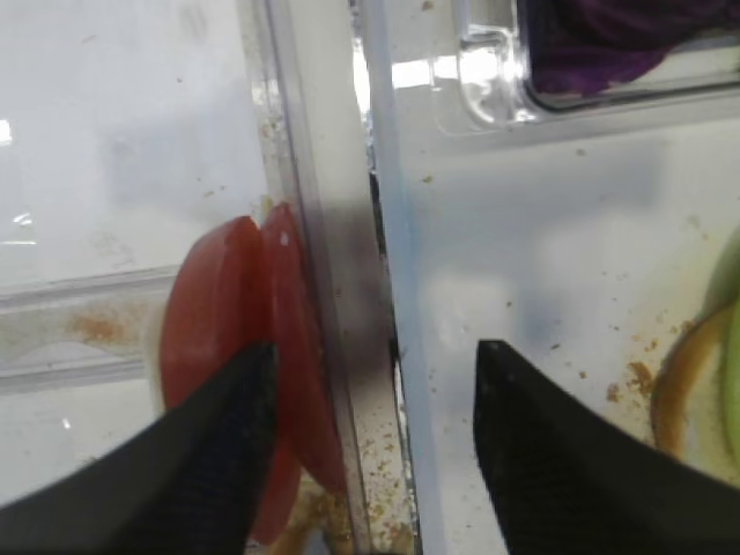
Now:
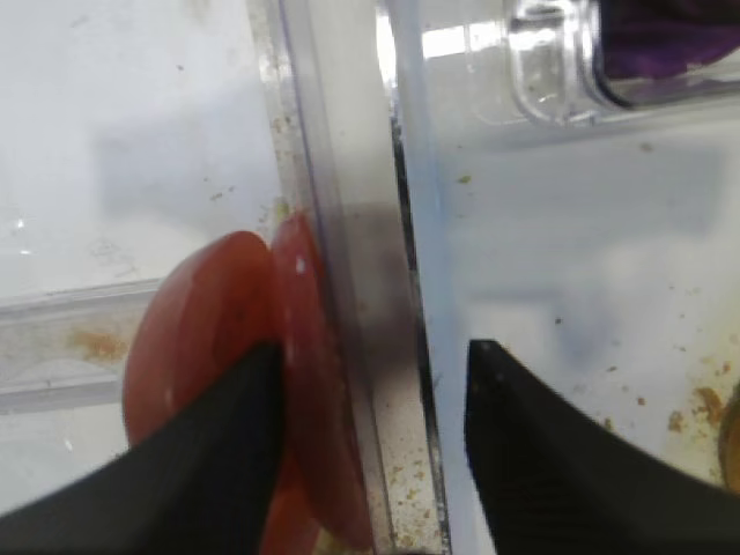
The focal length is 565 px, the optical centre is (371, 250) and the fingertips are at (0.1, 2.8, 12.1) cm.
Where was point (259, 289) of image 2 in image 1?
[256, 266]
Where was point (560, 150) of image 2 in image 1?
[506, 153]
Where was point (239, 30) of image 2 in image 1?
[232, 47]
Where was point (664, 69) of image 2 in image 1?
[589, 85]
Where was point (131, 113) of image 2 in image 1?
[133, 119]
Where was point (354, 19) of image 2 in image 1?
[332, 41]
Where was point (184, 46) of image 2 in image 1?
[183, 61]
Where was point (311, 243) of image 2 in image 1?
[295, 232]
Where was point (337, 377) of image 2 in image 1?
[317, 344]
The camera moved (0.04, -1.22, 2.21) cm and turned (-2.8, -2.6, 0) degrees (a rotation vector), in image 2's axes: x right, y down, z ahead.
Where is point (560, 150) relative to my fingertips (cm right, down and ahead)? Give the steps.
Match in image 1: (506, 153)
Lens distortion: small
Corrected for the turn = (506, 153) rotated by (2.8, 2.6, 0) degrees = (535, 123)
Parallax in y = 123 - 150 = -27 px
Pixels from centre = 123 - 250 = -127 px
Depth = (focal length · move down - pixels from centre · move ahead) / parallax = (565 · (-1.22) - (-127) · 2.21) / (-27) = (-689.3 - (-280.67)) / (-27) = -408.63 / (-27) = 15.1 cm
Right of the camera = (x - centre x) · depth / focal length = (560 - 371) · 15.1 / 565 = 5.1 cm
Down from the camera = (y - centre y) · depth / focal length = (150 - 250) · 15.1 / 565 = -2.7 cm
Offset = (right, down, depth) - fingertips = (5.1, -2.7, 15.1) - (0.1, 2.8, 12.1) = (5.0, -5.5, 3.0) cm
Would closing now pinch that exact spot? no
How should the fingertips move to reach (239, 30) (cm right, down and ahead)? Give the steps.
Match in image 1: (232, 47)
Lens distortion: small
Corrected for the turn = (232, 47) rotated by (2.8, 2.6, 0) degrees = (257, 17)
Parallax in x = 257 - 239 = 18 px
Pixels from centre = 257 - 371 = -114 px
Depth = (focal length · move right - pixels from centre · move ahead) / parallax = (565 · 0.04 - (-114) · 2.21) / 18 = (22.6 - (-251.94)) / 18 = 274.54 / 18 = 15.3 cm
Right of the camera = (x - centre x) · depth / focal length = (239 - 371) · 15.3 / 565 = -3.6 cm
Down from the camera = (y - centre y) · depth / focal length = (30 - 250) · 15.3 / 565 = -6.0 cm
Offset = (right, down, depth) - fingertips = (-3.6, -6.0, 15.3) - (0.1, 2.8, 12.1) = (-3.7, -8.8, 3.2) cm
Would closing now pinch that exact spot? no
